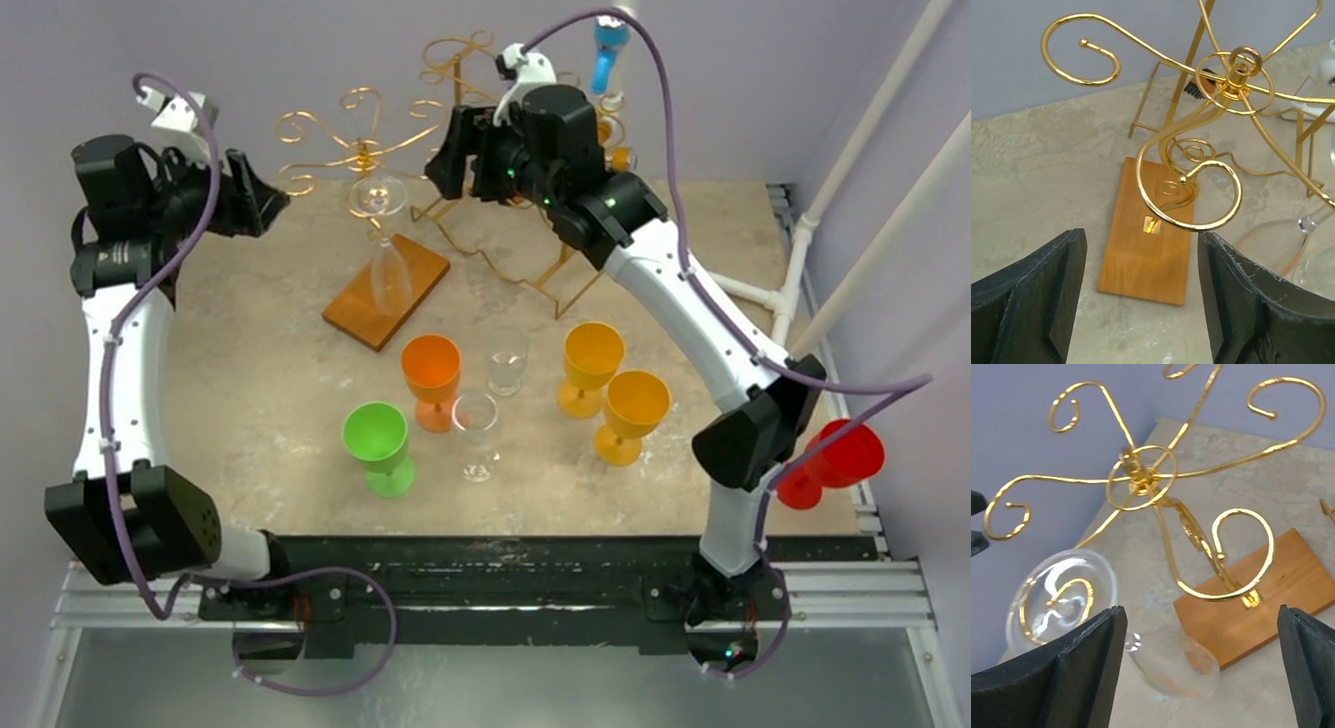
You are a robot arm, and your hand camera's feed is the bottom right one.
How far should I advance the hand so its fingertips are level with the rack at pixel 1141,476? 138 millimeters
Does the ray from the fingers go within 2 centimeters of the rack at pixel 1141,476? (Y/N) N
